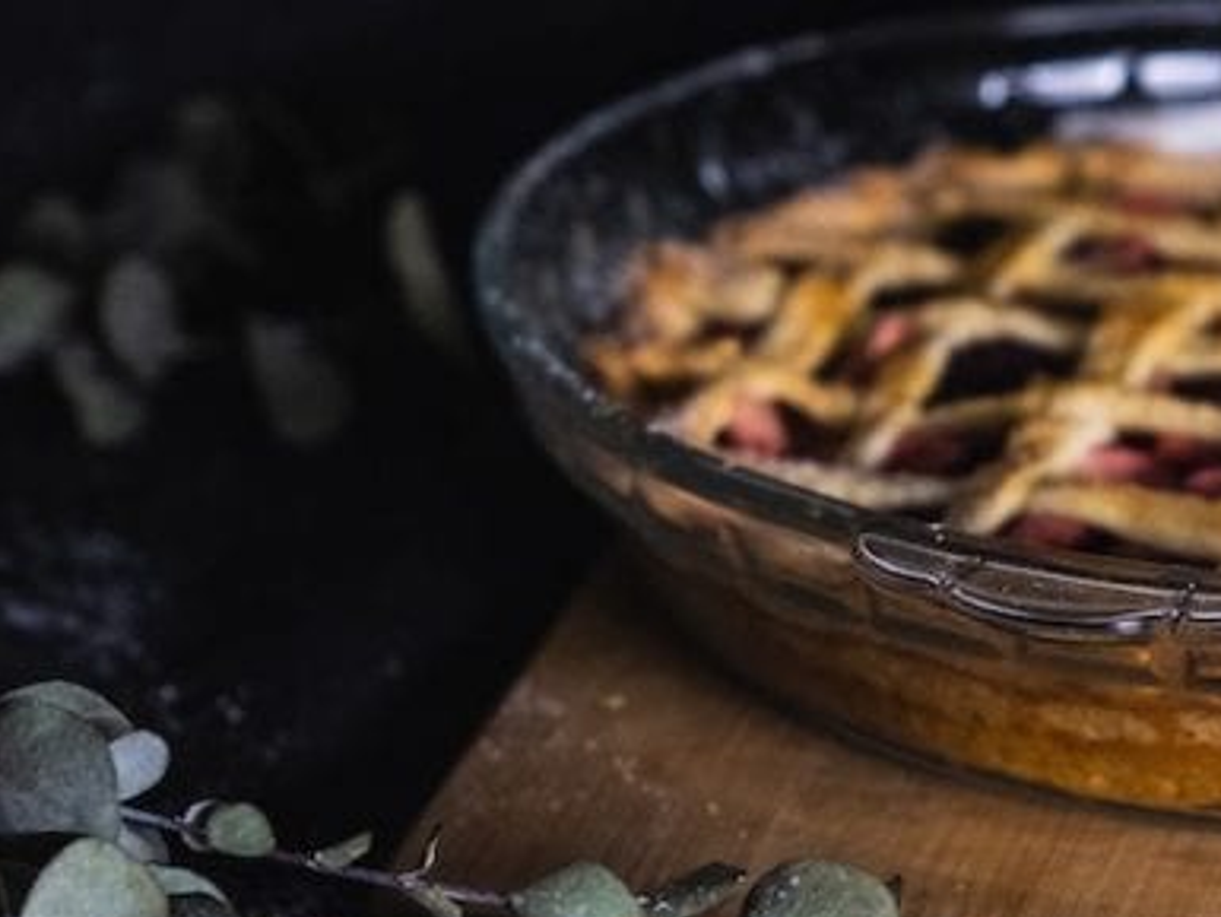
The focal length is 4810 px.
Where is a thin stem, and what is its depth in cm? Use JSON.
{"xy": [328, 867], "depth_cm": 79.7}
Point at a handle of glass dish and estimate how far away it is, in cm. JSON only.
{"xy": [1073, 594], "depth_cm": 80.4}
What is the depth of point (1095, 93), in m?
1.123
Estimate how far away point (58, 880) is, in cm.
75.6
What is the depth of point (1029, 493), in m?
0.925
